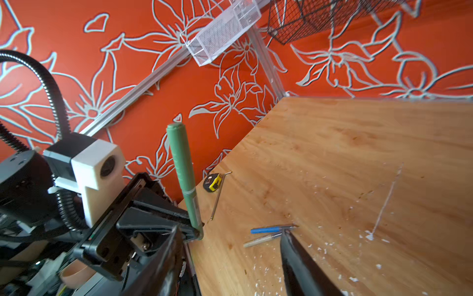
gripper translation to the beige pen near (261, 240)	right: 0.077 meters, down: 0.293 meters, forward: 0.200 meters
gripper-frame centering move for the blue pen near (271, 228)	right: 0.103 meters, down: 0.273 meters
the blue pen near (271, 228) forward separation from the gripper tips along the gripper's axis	0.214 meters
